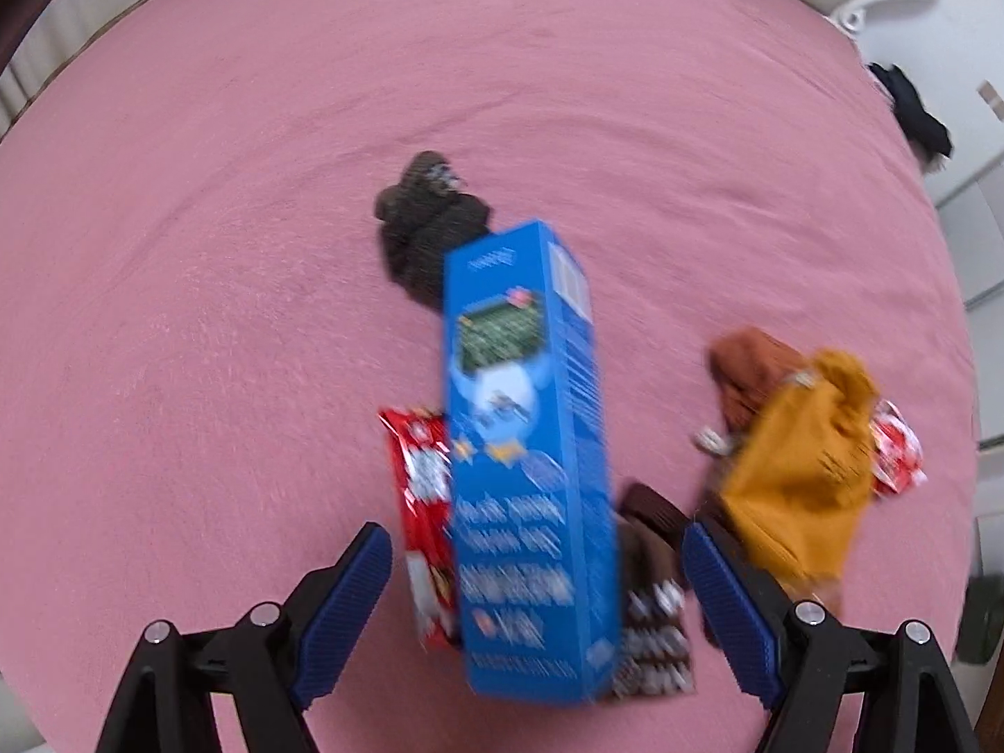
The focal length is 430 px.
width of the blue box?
About 2.0 inches.
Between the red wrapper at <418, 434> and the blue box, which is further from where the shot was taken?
The red wrapper.
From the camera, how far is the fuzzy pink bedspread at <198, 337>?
About 6.2 inches.
